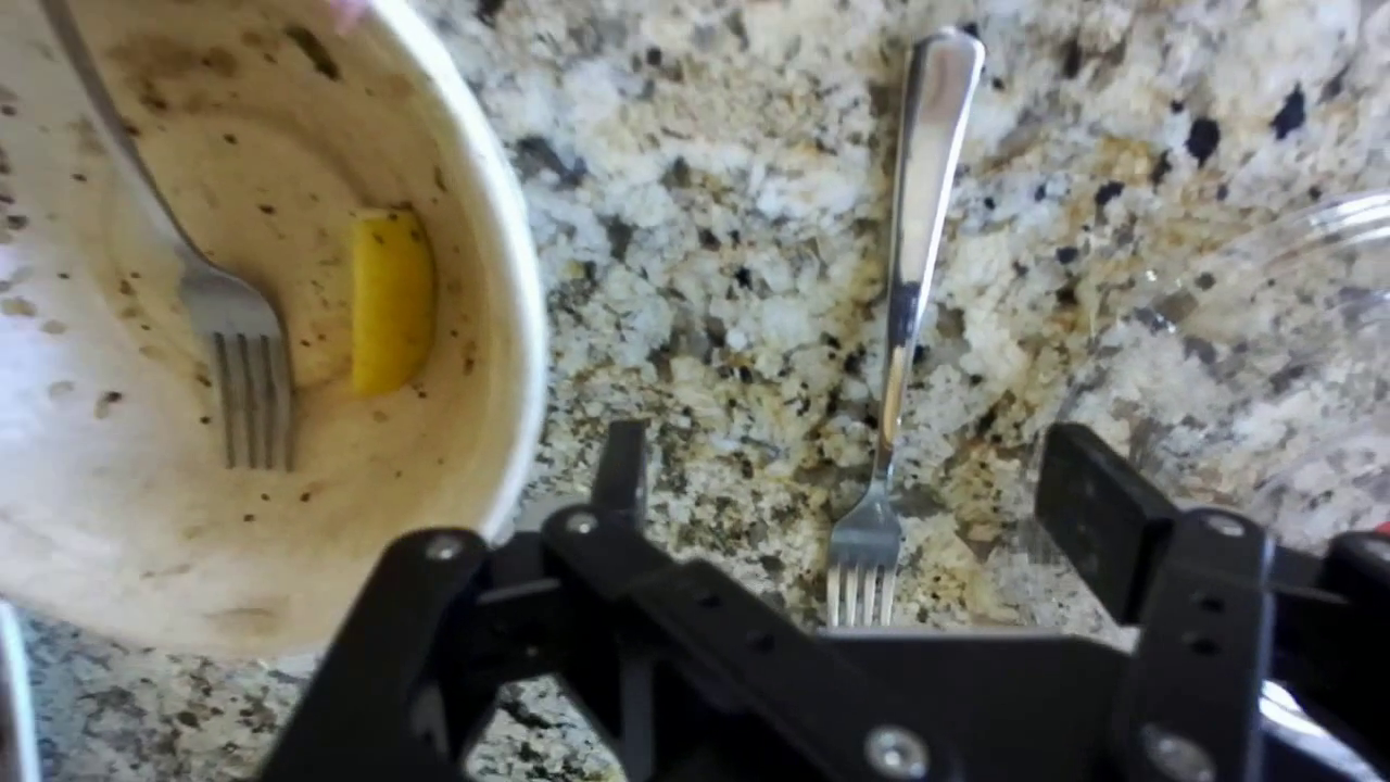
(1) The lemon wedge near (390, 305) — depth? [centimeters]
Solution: Around 22.8 centimeters.
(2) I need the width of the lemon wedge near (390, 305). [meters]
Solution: roughly 0.024 meters
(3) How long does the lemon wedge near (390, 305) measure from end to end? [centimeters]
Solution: Around 5.6 centimeters long.
